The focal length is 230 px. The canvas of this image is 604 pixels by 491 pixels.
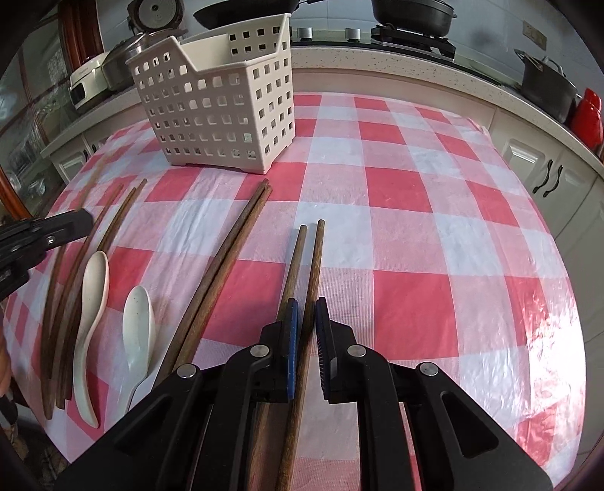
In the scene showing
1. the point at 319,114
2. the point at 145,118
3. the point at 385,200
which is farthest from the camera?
the point at 145,118

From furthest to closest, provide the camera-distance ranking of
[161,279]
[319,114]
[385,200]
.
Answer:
[319,114] > [385,200] > [161,279]

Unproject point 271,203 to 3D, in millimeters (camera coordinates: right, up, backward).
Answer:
(-26, 38, -185)

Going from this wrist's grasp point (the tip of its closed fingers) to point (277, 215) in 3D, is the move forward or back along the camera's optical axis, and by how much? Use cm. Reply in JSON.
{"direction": "forward", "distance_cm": 4.7}

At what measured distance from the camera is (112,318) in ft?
0.423

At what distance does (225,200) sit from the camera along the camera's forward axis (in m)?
0.191

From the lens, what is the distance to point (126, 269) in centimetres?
15.5

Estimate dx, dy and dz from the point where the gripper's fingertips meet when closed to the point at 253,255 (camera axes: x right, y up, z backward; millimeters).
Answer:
(-35, 33, -27)

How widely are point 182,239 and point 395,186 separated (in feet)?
0.614

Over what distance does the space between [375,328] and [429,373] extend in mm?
61

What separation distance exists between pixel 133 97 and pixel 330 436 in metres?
0.650

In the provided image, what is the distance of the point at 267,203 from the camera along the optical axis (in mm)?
186

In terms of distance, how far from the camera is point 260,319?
13.0 cm

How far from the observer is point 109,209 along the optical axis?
0.207m

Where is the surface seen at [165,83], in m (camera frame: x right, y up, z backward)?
(-0.124, 0.150, -0.143)

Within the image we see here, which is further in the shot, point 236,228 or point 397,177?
point 397,177

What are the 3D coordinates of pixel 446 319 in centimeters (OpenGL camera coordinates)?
(8.9, -4.3, -12.1)

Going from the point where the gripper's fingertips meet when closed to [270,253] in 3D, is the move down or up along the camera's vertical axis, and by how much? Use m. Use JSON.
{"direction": "up", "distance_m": 0.034}

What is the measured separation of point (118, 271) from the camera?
0.154 meters

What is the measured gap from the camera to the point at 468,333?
11.4 centimetres

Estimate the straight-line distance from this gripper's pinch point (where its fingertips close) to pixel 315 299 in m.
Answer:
0.011

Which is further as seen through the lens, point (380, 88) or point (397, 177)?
point (380, 88)

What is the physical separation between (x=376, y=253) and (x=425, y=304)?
0.156 ft

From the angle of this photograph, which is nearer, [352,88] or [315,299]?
[315,299]

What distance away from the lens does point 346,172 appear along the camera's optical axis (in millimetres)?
205

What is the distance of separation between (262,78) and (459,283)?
21.0 centimetres

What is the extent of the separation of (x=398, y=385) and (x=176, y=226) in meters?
0.192
